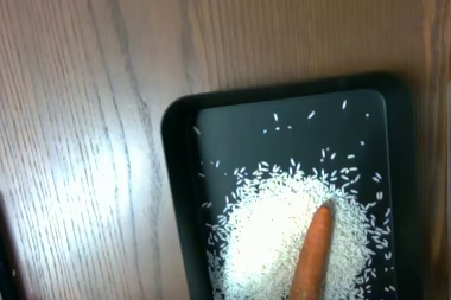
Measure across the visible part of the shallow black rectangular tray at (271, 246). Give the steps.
Physical size ≈ 20.3 cm
Endpoints: (183, 255), (420, 231)
Size in the image = √((420 - 183)² + (255 - 231)²) = 238 px
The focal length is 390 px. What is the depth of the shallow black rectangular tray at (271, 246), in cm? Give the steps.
Depth = focal length × physical size / size in the image = 390 × 20.3 / 238 = 33.3 cm
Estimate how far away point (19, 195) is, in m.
0.35
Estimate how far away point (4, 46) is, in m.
0.32
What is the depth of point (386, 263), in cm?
34.6
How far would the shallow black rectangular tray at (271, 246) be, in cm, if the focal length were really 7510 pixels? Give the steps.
Depth = focal length × physical size / size in the image = 7510 × 20.3 / 238 = 640.6 cm
